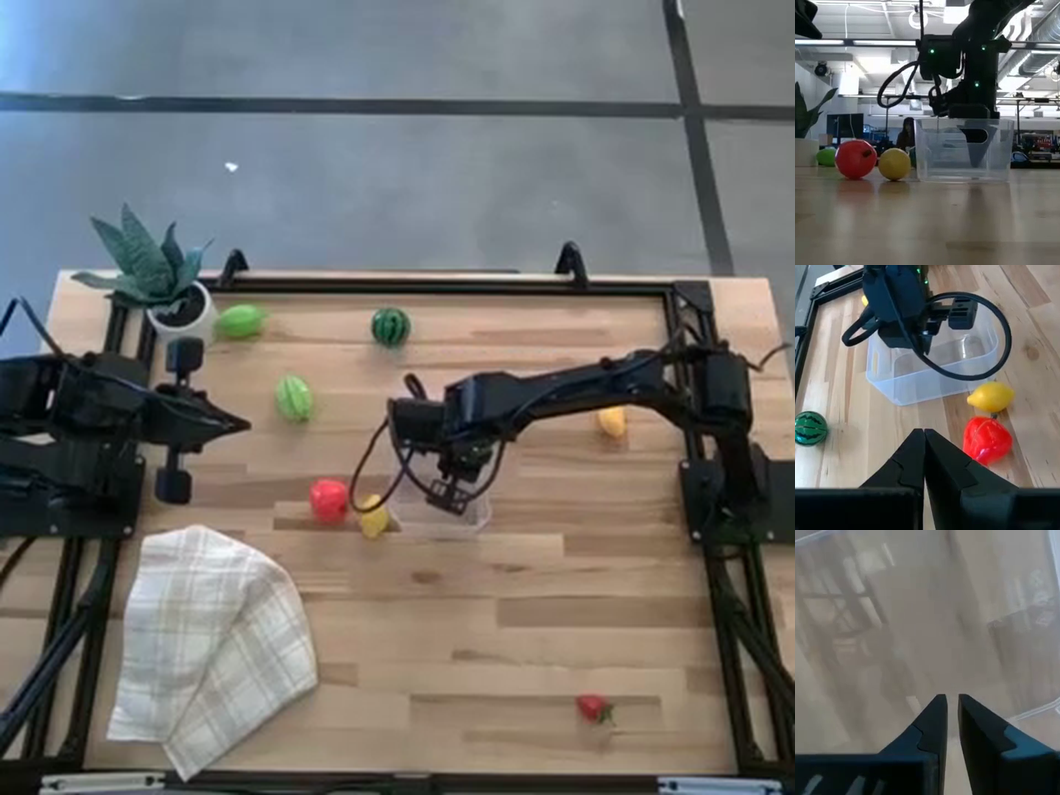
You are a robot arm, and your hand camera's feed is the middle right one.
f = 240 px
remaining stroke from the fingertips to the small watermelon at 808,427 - 264 millimetres
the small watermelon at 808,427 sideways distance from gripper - left: 175 millimetres
